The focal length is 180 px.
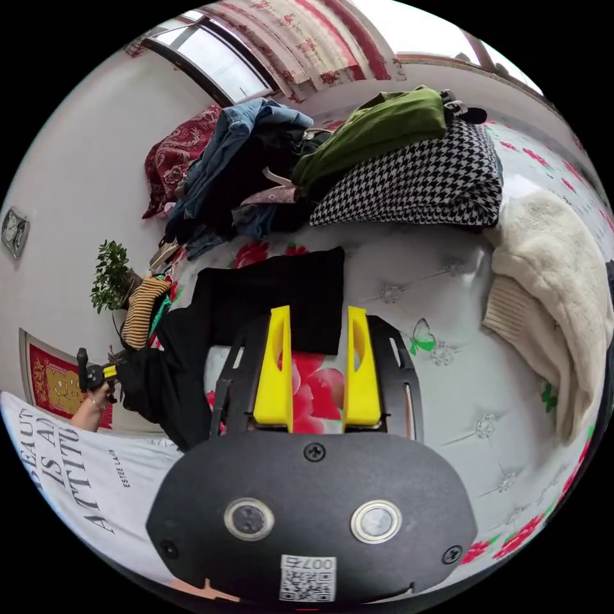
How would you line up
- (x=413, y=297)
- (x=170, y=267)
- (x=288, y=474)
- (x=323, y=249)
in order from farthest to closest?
(x=170, y=267), (x=323, y=249), (x=413, y=297), (x=288, y=474)

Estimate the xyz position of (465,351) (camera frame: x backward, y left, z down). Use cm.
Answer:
(-17.9, -20.9, 5.0)

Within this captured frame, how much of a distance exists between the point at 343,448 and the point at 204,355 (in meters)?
0.408

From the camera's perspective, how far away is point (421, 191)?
15.6cm

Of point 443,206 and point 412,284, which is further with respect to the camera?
point 412,284

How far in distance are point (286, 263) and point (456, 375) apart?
14.12 inches

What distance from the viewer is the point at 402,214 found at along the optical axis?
9.09 inches

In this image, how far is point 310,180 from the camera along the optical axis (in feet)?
0.799

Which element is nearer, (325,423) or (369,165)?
(369,165)

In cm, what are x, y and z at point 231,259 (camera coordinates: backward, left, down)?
(-52.2, 24.0, -16.9)

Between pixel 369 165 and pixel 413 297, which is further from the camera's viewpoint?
pixel 413 297

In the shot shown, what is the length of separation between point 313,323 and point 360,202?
7.97 inches

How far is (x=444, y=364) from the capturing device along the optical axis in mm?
189

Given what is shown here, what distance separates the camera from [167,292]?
67.2 centimetres

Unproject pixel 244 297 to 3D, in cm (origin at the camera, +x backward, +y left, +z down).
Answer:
(-38.4, 14.1, -3.5)

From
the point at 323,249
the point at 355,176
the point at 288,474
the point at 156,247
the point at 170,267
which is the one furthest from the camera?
the point at 156,247

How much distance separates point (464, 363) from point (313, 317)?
24.0 cm

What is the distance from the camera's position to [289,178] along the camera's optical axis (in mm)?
306

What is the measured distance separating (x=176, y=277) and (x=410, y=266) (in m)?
0.960

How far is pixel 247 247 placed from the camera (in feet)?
1.663

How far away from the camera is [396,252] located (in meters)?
0.278

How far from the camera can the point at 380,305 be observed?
0.262m

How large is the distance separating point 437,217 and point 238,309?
0.400m
